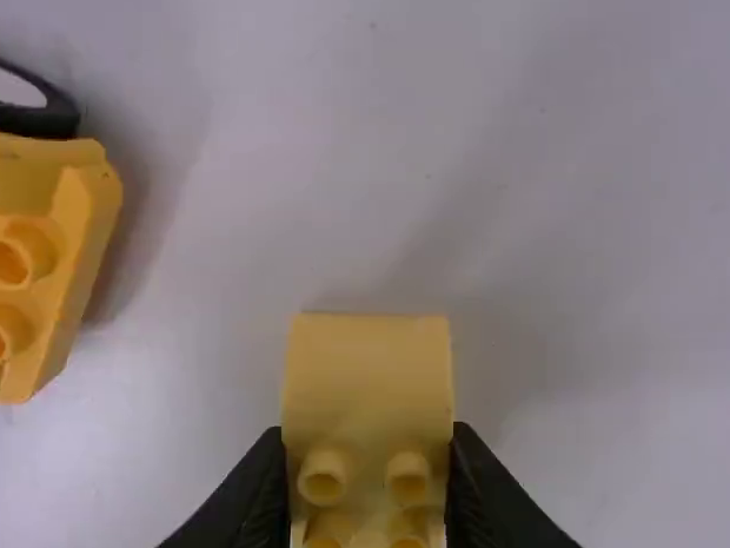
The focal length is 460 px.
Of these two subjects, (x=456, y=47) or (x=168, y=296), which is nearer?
(x=456, y=47)

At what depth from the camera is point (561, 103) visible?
0.257 feet

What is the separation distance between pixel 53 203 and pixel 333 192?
4.5 cm

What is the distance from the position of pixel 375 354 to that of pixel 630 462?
0.233 ft

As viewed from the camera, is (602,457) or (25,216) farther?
(602,457)

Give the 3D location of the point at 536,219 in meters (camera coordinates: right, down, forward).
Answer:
(0.032, -0.010, 0.086)

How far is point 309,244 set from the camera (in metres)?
0.091

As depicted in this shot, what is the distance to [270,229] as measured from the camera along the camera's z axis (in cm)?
9.0

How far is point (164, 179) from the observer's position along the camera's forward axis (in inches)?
3.45

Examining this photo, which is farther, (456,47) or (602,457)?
(602,457)

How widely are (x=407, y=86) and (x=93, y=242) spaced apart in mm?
59

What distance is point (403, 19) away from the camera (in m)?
0.075

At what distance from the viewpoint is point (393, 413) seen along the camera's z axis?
82 millimetres

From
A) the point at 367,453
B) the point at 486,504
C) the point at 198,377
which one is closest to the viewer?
the point at 486,504

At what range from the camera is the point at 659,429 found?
103mm

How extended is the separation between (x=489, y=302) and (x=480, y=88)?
0.040 metres

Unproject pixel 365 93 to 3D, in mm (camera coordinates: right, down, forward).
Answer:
(0, -31, 80)

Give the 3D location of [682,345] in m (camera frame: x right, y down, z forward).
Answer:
(0.066, 0.015, 0.094)

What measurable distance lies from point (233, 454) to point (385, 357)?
2.12 inches

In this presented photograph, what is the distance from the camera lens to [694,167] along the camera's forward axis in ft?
0.266

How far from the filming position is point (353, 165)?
0.278 ft

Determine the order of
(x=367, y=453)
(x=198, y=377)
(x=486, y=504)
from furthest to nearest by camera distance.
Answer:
(x=198, y=377) → (x=367, y=453) → (x=486, y=504)
